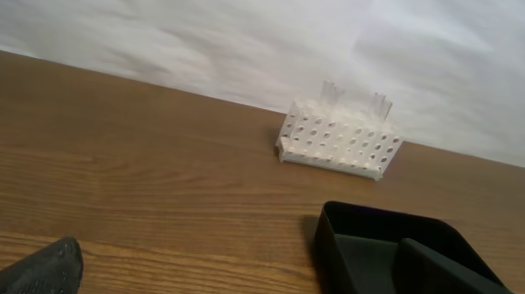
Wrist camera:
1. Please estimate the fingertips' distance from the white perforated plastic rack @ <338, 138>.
The fingertips are 0.431 metres from the white perforated plastic rack @ <338, 138>.
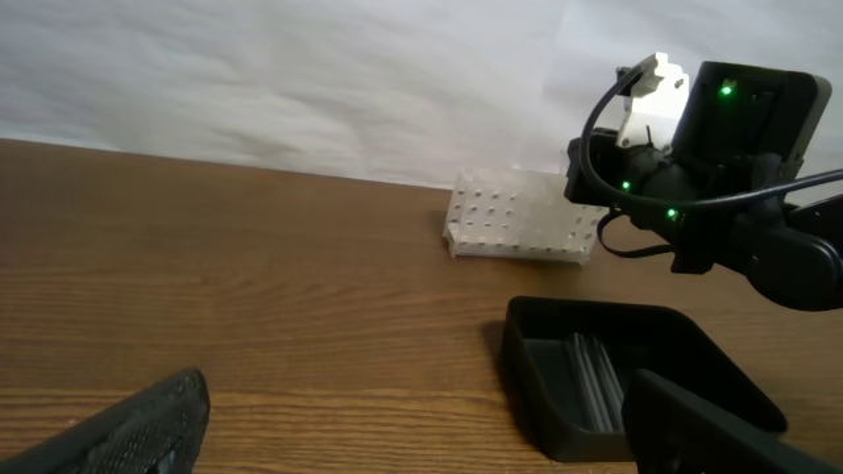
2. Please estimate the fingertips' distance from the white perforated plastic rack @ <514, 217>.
The fingertips are 0.419 metres from the white perforated plastic rack @ <514, 217>.
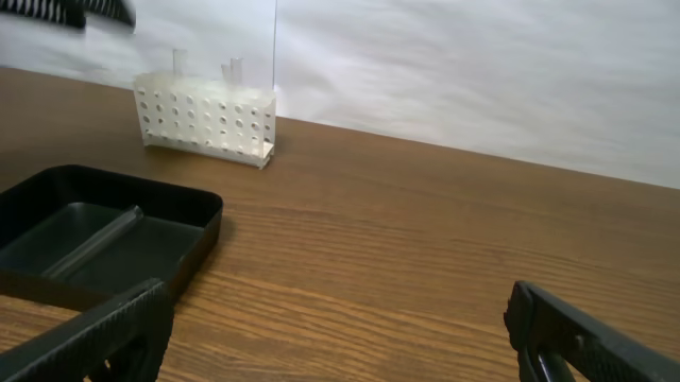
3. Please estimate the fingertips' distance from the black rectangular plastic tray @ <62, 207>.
The fingertips are 0.387 metres from the black rectangular plastic tray @ <62, 207>.
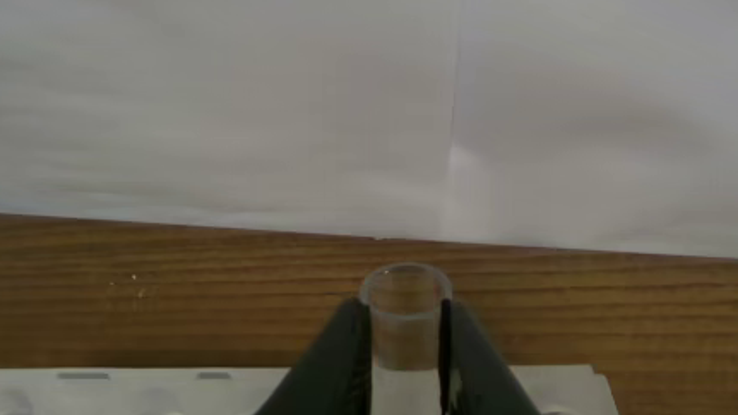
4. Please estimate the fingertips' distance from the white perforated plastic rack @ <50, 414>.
The fingertips are 0.080 metres from the white perforated plastic rack @ <50, 414>.
